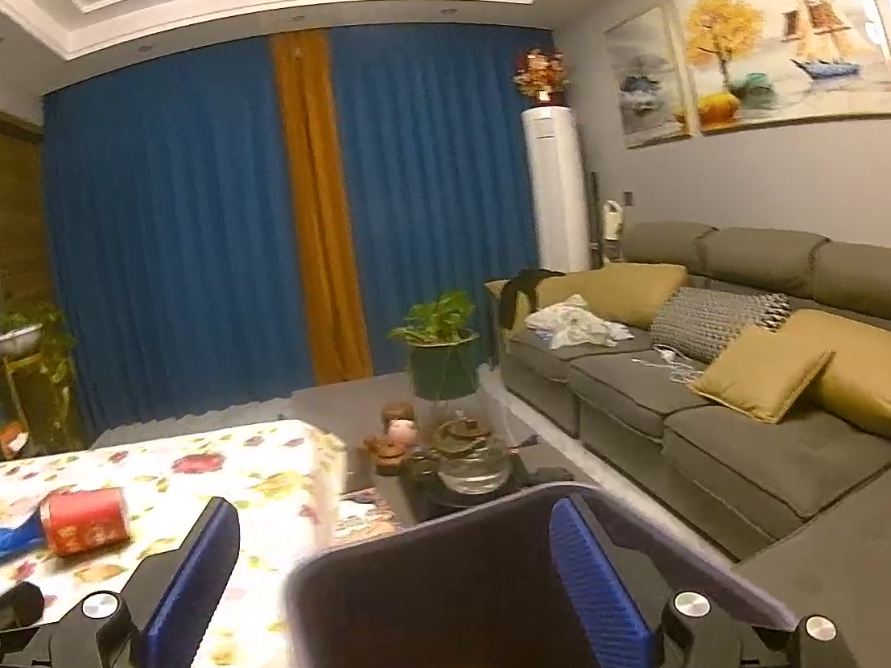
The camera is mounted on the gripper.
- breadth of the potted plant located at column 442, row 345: 196 mm
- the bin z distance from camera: 330 mm
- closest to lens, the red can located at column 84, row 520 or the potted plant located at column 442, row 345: the red can
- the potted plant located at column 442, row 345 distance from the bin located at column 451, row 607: 985 mm
